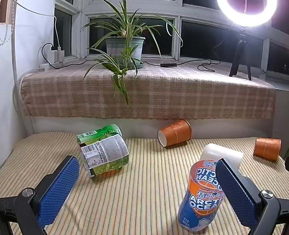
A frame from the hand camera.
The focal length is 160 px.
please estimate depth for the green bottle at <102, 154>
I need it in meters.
0.325 m

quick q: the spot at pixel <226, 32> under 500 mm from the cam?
no

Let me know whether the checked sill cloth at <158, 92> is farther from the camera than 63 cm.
no

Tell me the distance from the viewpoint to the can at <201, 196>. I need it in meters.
0.189 m

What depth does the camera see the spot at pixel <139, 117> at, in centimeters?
49.9 cm

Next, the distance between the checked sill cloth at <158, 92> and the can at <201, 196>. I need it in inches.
13.0 in

